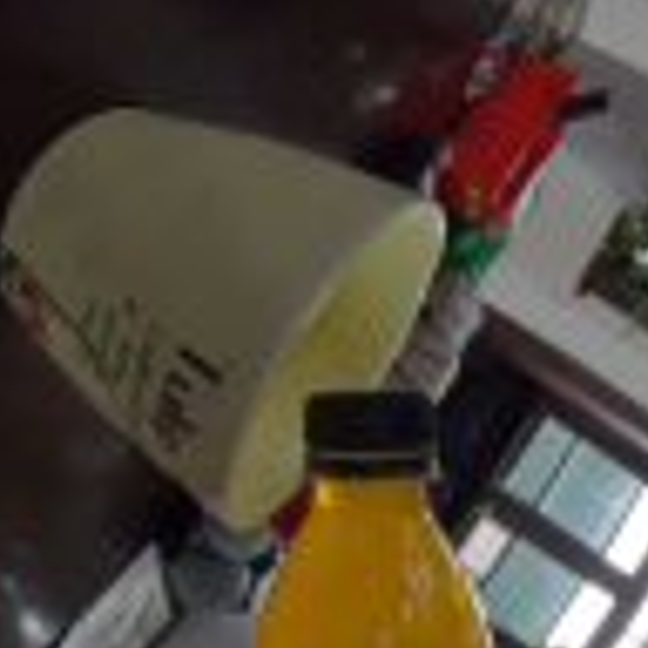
<question>Which one's nearer, the surface at (219,334) or the surface at (226,637)?</question>
<answer>the surface at (219,334)</answer>
<question>How far does the pale tilted cup at pixel (205,293) lie from the point of view of this shot? Answer in mm. Roughly is fine.</question>
<answer>108 millimetres</answer>
<question>What's the depth of the surface at (583,232) in this frame? Answer in mm. Roughly is fine.</question>
<answer>3035 millimetres</answer>
<question>Compute the depth of the surface at (563,624) in camera coordinates. Answer in mm. Roughly is fine.</question>
<answer>3134 millimetres</answer>
<question>Camera distance of the surface at (610,77)? Answer in mm. Roughly is fine.</question>
<answer>519 millimetres</answer>
